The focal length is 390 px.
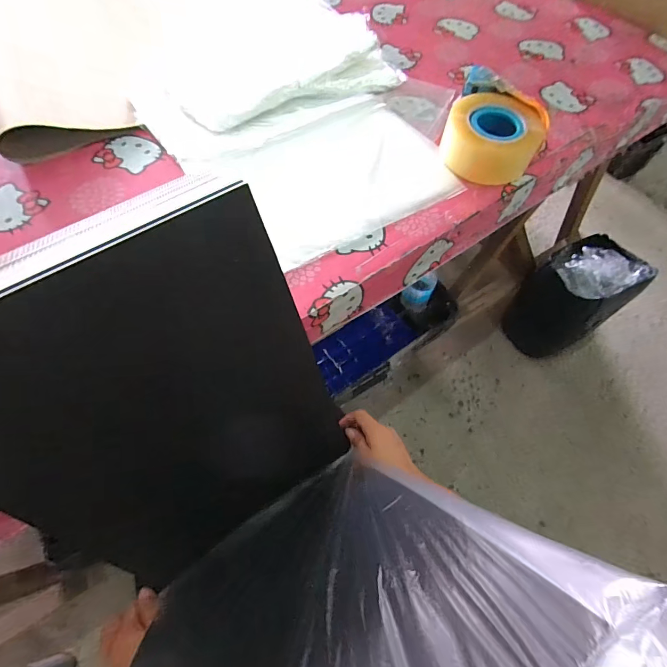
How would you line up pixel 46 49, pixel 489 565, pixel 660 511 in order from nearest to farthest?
pixel 489 565 → pixel 46 49 → pixel 660 511

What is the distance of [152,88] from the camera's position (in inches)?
22.94

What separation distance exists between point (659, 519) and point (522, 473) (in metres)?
0.373

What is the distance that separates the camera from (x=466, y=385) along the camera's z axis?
4.217ft

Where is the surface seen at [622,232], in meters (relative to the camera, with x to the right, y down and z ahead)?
(1.181, -0.415, 1.587)

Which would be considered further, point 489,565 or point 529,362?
point 529,362

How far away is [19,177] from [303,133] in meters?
0.381

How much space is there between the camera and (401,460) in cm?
45.8

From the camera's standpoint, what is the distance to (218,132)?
0.541 meters

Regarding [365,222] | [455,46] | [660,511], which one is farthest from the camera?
[660,511]

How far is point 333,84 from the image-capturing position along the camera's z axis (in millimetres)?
595

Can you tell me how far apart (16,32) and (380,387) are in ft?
3.676

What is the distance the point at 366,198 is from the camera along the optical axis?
1.677 ft

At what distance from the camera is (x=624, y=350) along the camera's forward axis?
137.5cm

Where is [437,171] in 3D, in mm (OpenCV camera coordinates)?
(144, -225, 540)

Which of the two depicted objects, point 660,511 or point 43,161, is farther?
point 660,511

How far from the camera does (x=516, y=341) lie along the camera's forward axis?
132.9cm

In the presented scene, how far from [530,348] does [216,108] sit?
3.860 feet

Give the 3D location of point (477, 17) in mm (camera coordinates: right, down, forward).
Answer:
(275, -603, 741)

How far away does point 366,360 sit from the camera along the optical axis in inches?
39.39

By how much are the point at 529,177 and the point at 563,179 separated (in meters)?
0.117

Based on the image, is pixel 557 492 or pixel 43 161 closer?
pixel 43 161

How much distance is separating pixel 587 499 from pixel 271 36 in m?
1.397
